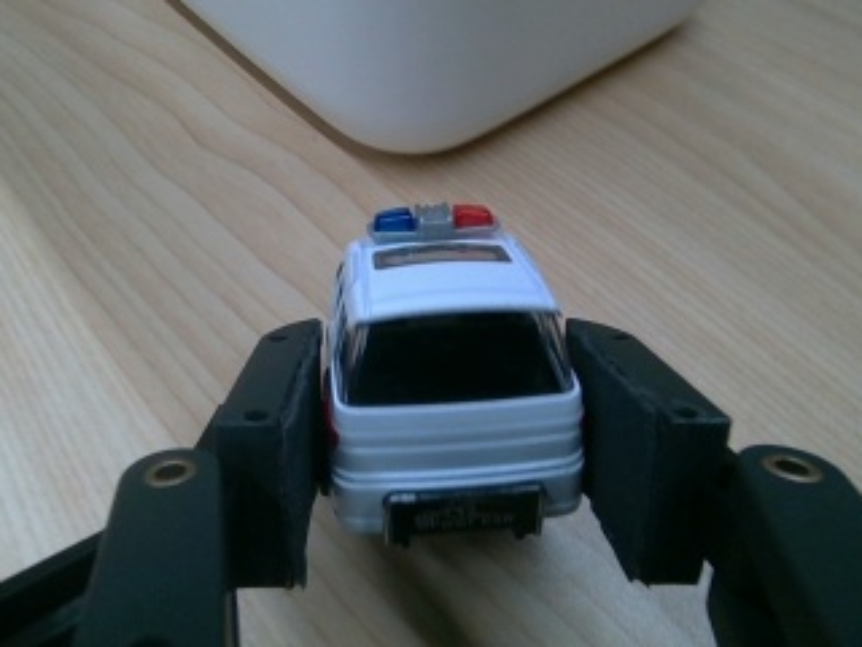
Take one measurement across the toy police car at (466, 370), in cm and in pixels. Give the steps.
Real size ≈ 3.3 cm
Edges: (326, 380), (568, 363)
Size in pixels = √((568 - 326)² + (380 - 363)²) = 243 px
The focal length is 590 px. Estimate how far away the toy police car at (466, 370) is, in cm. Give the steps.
Distance = focal length × real size / size in pixels = 590 × 3.3 / 243 = 8.0 cm
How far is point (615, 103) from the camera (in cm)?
19.3
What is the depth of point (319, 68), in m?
0.154
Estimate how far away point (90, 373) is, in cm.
13.5
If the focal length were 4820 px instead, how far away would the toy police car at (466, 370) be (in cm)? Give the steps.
Distance = focal length × real size / size in pixels = 4820 × 3.3 / 243 = 65.5 cm
